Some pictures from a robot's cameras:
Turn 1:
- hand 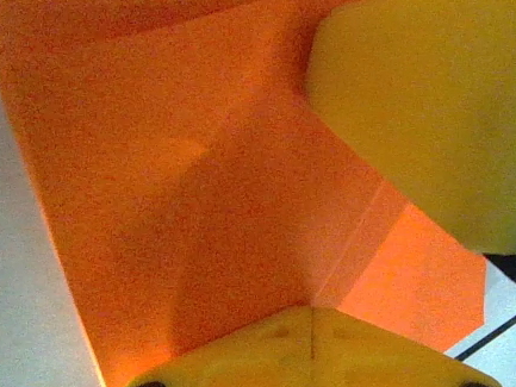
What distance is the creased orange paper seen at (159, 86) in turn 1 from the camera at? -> The camera is 63 millimetres from the creased orange paper seen at (159, 86) in turn 1.
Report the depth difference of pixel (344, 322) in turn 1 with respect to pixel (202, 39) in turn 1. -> Around 20 millimetres deeper.
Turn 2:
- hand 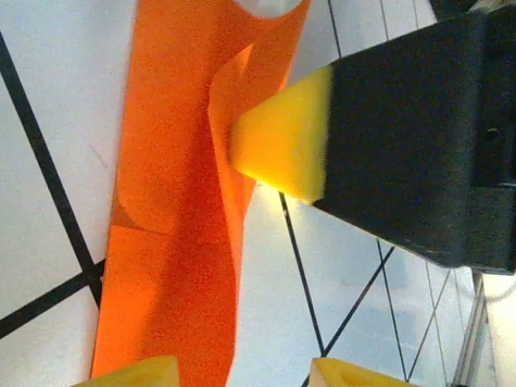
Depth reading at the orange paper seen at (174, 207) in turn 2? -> Its depth is about 137 millimetres.
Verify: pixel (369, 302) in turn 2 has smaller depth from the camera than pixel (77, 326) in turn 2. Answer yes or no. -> No
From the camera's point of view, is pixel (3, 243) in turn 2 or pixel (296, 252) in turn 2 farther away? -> Pixel (296, 252) in turn 2 is the more distant one.
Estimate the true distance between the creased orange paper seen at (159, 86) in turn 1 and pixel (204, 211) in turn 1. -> Approximately 20 millimetres.
